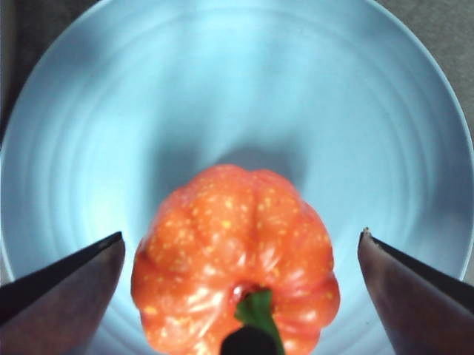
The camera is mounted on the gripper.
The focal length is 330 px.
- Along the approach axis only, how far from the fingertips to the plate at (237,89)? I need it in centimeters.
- 5.2 centimeters
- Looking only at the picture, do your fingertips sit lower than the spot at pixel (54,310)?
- no
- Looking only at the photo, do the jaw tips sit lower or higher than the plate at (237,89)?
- lower
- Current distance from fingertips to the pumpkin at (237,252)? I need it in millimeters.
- 24 millimeters
